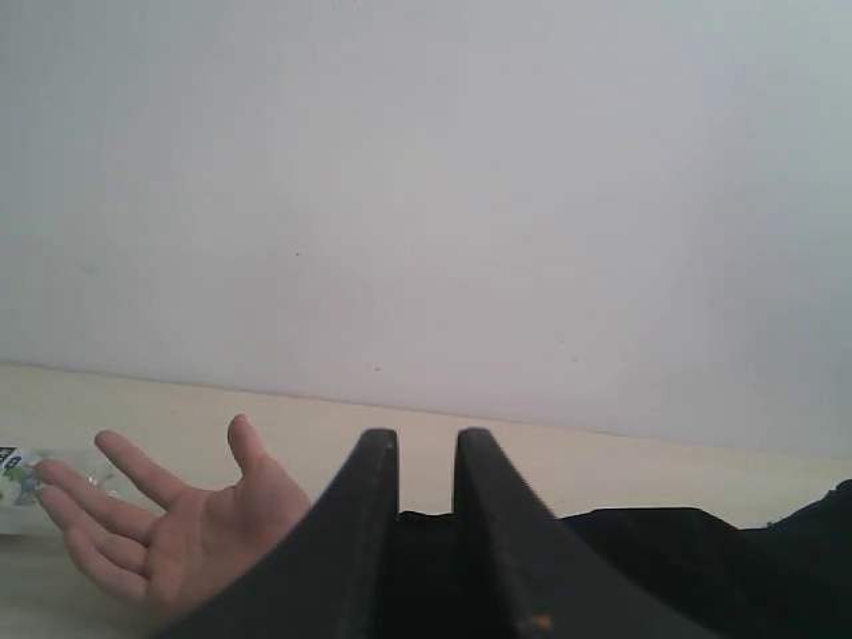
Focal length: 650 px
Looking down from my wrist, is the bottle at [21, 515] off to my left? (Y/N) Y
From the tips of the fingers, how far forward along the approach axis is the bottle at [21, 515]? Around 27.5 cm to go.
